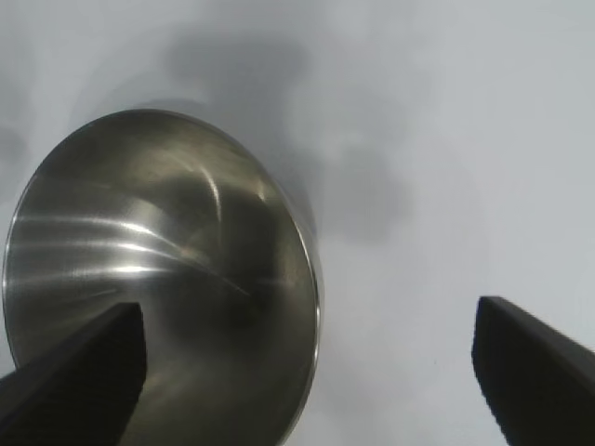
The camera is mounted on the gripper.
camera-to-spot at pixel (445, 162) distance (mm): 283
depth of the spot at pixel (317, 289) (mm): 206
camera-to-spot at pixel (257, 105) distance (mm): 321
the spot at pixel (354, 294) distance from lens (mm): 295
range delta the spot at pixel (79, 317) minus the spot at pixel (124, 378) (mm): 189
camera-to-spot at pixel (60, 91) distance (mm): 369
real distance the spot at pixel (317, 289) to the spot at pixel (124, 378) (mm): 108
Euclidean the spot at pixel (60, 91)–the spot at pixel (257, 105) (mm): 163
